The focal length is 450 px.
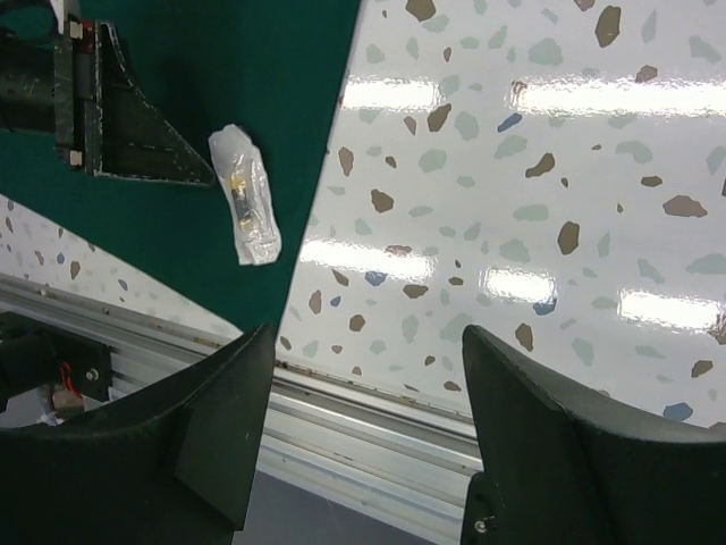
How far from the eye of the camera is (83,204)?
46.4 centimetres

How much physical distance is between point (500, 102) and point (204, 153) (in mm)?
247

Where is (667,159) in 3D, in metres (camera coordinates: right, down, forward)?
(0.165, -0.067, 0.246)

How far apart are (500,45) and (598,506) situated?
0.901 ft

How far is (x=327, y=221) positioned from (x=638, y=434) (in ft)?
1.00

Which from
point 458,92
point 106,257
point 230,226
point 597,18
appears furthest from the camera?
point 106,257

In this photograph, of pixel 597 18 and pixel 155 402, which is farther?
pixel 597 18

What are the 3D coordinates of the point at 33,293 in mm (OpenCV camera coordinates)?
(-418, 17, 544)

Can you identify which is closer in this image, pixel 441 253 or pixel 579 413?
pixel 579 413

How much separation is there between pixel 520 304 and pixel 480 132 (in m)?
0.12

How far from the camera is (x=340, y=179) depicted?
13.17 inches

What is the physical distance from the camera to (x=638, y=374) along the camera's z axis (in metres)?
0.28

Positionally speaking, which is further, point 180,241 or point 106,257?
point 106,257

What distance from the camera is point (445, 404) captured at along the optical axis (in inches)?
13.27

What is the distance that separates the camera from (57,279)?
20.33 inches

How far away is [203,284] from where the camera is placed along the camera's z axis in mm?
414

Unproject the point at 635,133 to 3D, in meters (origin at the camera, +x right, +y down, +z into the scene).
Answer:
(0.149, -0.083, 0.250)

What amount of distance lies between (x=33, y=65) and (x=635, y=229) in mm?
390

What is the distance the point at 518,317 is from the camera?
30.0 cm

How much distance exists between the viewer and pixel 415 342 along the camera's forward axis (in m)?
0.34

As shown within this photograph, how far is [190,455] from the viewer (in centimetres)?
8.0

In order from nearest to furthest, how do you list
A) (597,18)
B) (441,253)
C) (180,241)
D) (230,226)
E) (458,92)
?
(597,18), (458,92), (441,253), (230,226), (180,241)

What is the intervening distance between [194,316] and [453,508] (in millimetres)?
289
